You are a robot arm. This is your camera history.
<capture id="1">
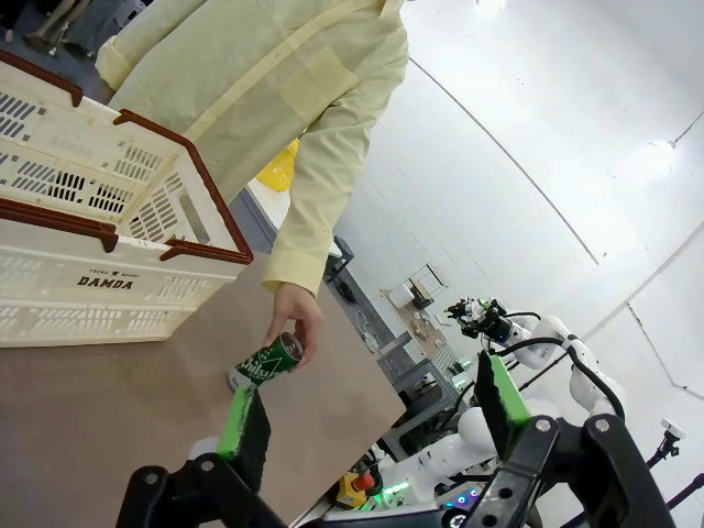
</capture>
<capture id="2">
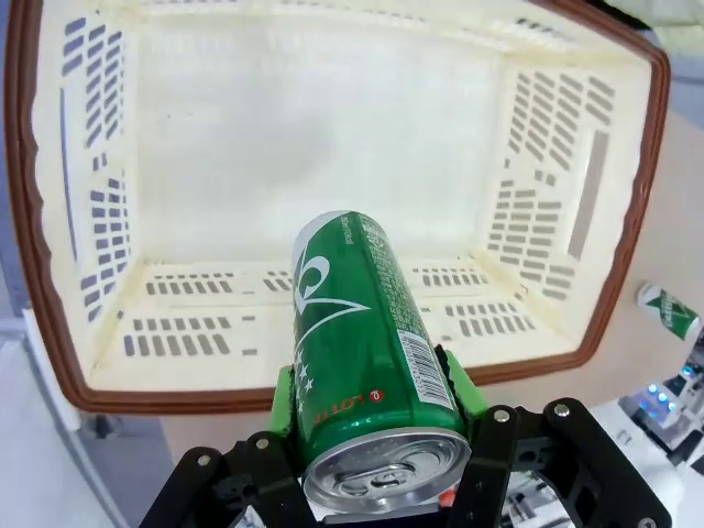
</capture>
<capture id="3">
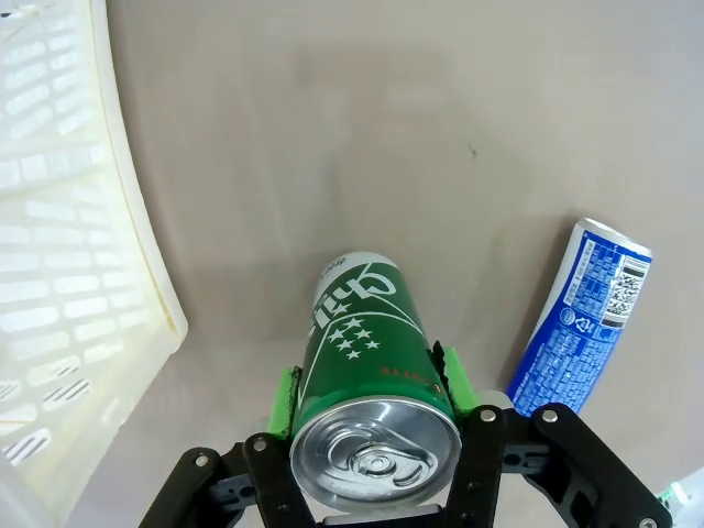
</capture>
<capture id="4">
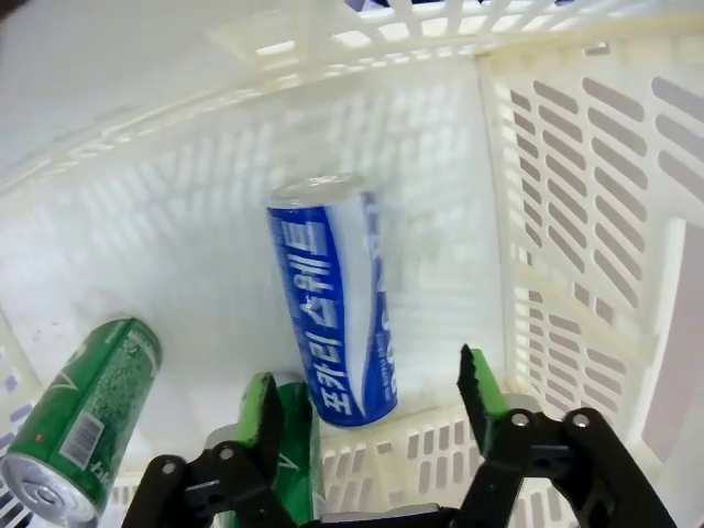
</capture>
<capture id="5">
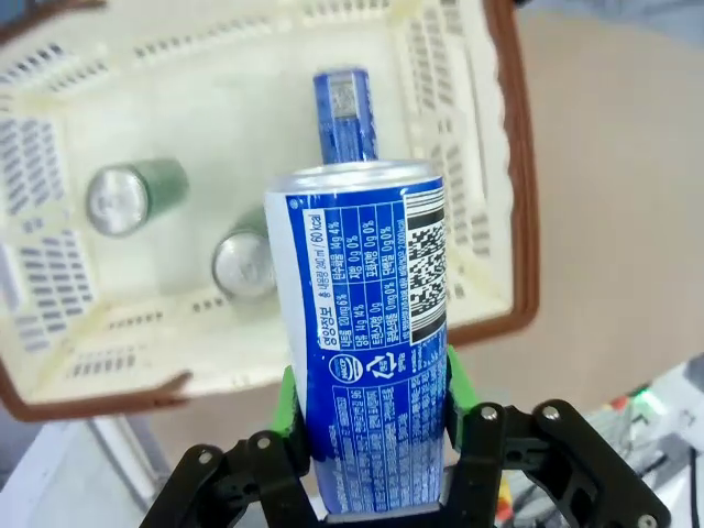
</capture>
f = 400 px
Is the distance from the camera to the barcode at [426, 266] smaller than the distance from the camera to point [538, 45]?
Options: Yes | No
Yes

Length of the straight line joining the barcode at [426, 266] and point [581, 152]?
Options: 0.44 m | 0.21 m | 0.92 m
0.44 m

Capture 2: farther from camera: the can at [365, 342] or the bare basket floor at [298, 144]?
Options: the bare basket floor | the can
the bare basket floor

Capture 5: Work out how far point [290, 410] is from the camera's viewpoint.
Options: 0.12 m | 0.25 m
0.12 m

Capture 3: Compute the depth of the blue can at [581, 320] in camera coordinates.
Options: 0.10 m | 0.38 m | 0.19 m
0.19 m

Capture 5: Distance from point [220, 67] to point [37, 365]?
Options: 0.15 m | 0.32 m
0.32 m

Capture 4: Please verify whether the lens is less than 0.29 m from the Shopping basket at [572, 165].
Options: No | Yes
Yes

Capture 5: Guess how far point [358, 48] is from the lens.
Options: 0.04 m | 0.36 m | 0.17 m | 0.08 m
0.36 m

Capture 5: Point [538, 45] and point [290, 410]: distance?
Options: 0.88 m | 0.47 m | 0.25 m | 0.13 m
0.47 m

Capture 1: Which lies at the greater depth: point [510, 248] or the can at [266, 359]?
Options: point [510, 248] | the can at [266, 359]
point [510, 248]

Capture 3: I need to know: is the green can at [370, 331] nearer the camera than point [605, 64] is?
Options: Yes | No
Yes

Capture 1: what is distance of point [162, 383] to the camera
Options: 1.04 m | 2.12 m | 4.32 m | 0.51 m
0.51 m

